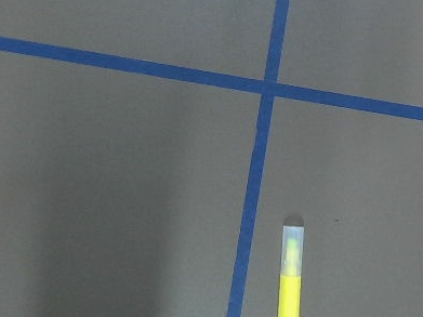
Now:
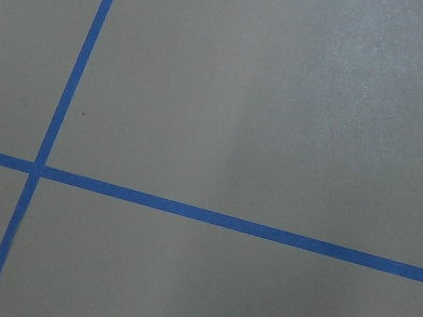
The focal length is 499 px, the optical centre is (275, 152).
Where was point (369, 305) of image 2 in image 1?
[118, 108]
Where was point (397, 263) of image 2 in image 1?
[145, 63]
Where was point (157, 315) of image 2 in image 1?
out of view
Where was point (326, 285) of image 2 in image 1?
[71, 92]
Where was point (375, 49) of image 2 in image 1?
out of view
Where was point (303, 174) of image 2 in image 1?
out of view
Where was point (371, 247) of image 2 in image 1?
[117, 49]
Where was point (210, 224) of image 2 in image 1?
out of view
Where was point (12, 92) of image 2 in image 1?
out of view
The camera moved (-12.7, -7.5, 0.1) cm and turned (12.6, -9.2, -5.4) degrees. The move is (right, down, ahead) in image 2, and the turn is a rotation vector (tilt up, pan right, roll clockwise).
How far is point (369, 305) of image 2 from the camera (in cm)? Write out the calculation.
Match in image 1: (118, 108)
Lens distortion: small
With the camera's turn undone = (118, 108) rotated by (-12.6, 9.2, 5.4) degrees = (202, 207)
Shift in x = 202 - 369 = -167 px
Pixels from centre = 202 - 275 = -73 px
Depth = (focal length * move right - pixels from centre * move ahead) / shift = (499 * (-12.7) - (-73) * 0.1) / (-167) = (-6337.3 - (-7.3)) / (-167) = -6330 / (-167) = 37.9 cm
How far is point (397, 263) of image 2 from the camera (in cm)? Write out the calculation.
Match in image 1: (145, 63)
Lens distortion: small
With the camera's turn undone = (145, 63) rotated by (-12.6, 9.2, 5.4) degrees = (233, 167)
Shift in x = 233 - 397 = -164 px
Pixels from centre = 233 - 275 = -42 px
Depth = (focal length * move right - pixels from centre * move ahead) / shift = (499 * (-12.7) - (-42) * 0.1) / (-164) = (-6337.3 - (-4.2)) / (-164) = -6333.1 / (-164) = 38.6 cm
